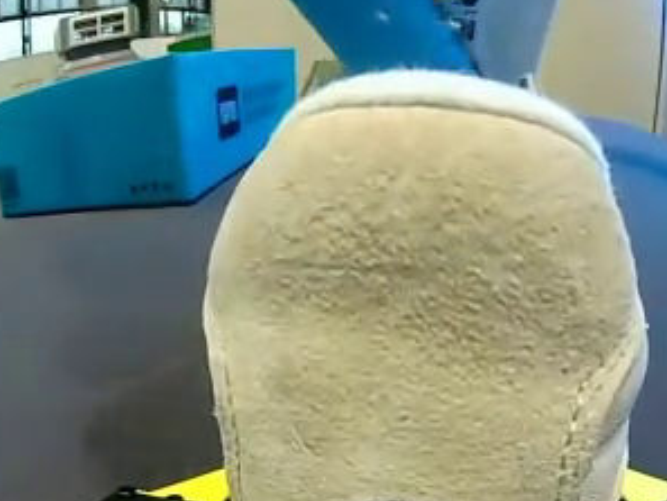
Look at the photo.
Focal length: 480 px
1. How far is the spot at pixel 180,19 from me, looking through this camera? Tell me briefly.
Measured from the camera, the spot at pixel 180,19 is 5491 mm away.
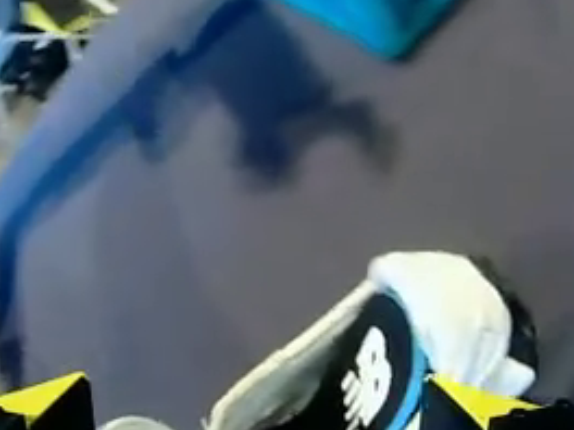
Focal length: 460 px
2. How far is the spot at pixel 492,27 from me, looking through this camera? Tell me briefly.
Measured from the camera, the spot at pixel 492,27 is 299 mm away.
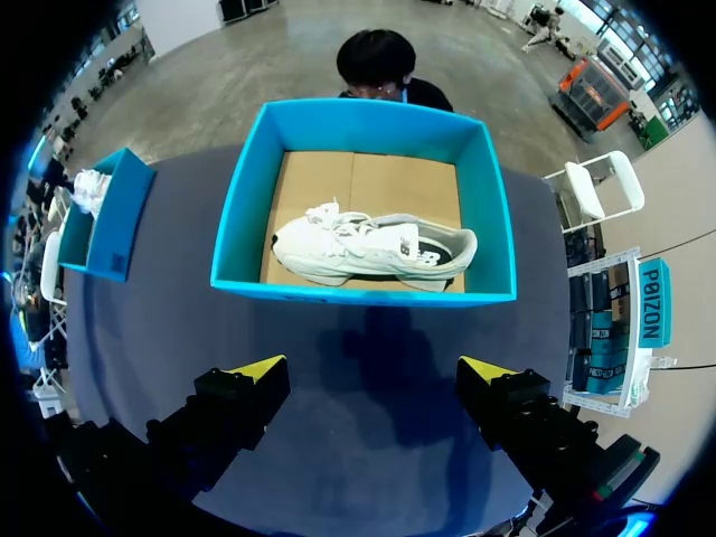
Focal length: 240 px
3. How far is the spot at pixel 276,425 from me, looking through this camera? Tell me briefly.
Measured from the camera, the spot at pixel 276,425 is 324 mm away.
